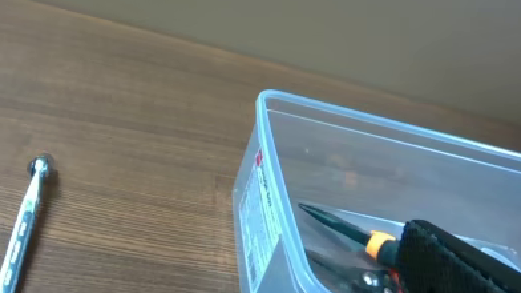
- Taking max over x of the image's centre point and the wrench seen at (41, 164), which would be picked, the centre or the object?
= the centre
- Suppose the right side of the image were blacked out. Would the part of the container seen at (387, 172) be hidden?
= yes
